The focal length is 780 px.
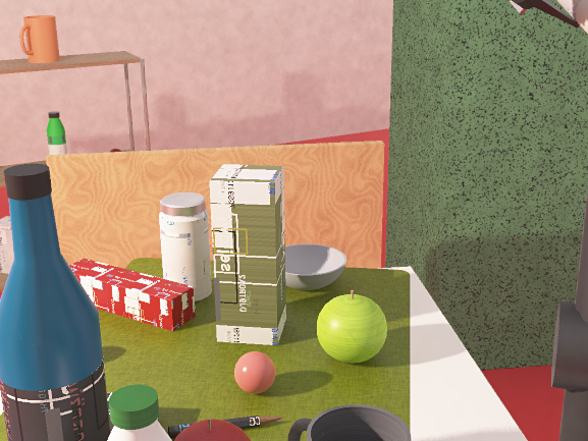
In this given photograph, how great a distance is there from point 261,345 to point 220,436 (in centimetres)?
27.8

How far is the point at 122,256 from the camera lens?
1298 millimetres

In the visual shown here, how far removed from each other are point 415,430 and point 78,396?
1.117ft

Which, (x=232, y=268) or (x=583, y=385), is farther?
(x=232, y=268)

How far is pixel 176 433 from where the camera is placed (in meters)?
0.742

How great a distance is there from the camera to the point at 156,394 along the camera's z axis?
1.604 feet

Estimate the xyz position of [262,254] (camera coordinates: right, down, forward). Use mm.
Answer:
(-35, 37, 872)

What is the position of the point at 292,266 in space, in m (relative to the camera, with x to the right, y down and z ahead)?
(-0.002, 0.064, 1.099)

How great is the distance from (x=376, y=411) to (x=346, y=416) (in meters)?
0.023

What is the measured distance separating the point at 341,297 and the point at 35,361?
15.72 inches

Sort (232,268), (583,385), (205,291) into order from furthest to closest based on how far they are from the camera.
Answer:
(205,291)
(232,268)
(583,385)

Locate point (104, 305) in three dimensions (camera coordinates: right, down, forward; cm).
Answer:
(-24.1, 10.8, 99.3)

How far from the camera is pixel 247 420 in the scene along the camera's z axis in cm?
75.5

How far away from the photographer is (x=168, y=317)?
0.940 meters

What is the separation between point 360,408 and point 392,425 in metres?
0.028

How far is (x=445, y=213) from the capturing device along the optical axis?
207.9 cm

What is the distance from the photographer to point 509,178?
2.067 m

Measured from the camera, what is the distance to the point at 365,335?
836 mm

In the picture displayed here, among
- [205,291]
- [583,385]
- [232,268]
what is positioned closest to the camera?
[583,385]

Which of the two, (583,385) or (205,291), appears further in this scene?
(205,291)

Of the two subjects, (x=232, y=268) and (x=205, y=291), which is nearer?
(x=232, y=268)

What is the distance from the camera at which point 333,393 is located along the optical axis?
81.6 cm

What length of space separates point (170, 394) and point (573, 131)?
155.3 cm
